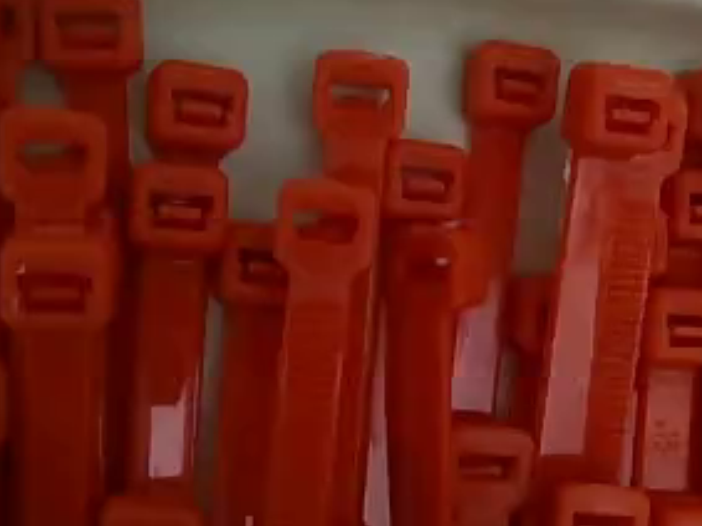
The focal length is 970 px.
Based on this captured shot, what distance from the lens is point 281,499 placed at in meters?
0.092

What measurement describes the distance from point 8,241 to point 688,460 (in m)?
0.072

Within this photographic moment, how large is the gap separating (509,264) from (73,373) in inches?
1.80

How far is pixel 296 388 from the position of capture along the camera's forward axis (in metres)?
0.093

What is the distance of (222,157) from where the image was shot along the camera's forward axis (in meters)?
0.098

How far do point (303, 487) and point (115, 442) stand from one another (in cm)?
1.9

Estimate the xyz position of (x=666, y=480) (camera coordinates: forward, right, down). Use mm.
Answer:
(102, 34, 23)

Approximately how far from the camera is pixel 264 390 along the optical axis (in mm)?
96

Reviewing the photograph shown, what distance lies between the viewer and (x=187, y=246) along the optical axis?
93 millimetres

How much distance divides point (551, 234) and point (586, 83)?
1.7 cm

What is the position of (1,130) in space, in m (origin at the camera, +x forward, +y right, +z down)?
(0.089, -0.031, -0.012)

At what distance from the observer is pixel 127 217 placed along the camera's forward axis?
0.308 feet

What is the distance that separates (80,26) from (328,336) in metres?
0.038

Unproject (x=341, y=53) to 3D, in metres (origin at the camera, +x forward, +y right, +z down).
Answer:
(0.098, -0.001, -0.021)

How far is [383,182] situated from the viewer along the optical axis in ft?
0.324

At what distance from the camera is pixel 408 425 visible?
0.096 metres

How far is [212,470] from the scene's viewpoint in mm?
95

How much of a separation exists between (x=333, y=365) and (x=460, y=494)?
0.062 feet
